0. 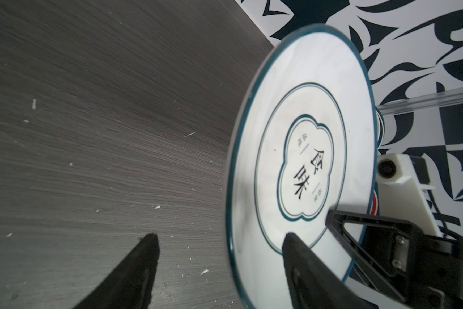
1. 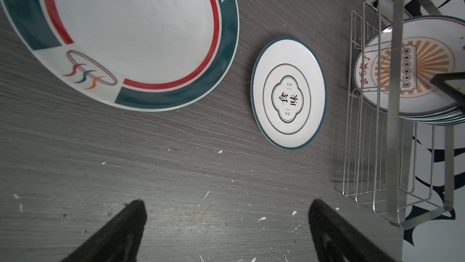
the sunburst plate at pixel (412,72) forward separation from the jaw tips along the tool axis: 10 inches
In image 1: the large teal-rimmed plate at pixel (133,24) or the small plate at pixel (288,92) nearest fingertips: The large teal-rimmed plate
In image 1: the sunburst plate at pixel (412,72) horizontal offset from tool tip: Right 14 inches
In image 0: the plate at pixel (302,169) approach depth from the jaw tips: 2 inches
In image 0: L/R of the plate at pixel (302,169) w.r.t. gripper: Right
